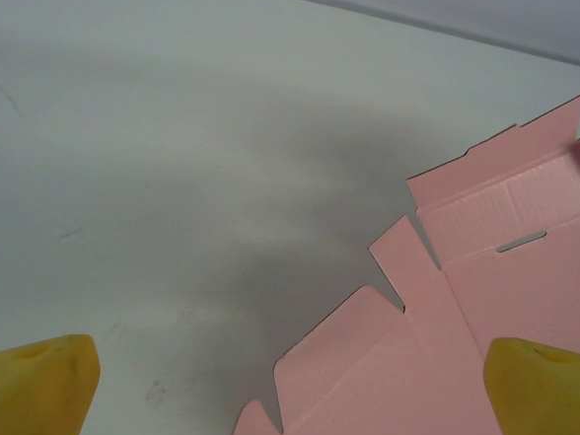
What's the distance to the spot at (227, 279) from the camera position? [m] 0.291m
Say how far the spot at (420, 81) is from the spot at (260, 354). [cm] 38.0cm
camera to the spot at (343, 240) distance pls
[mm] 340mm
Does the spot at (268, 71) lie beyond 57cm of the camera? no
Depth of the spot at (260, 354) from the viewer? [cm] 27.5cm
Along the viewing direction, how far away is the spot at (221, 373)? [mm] 261mm
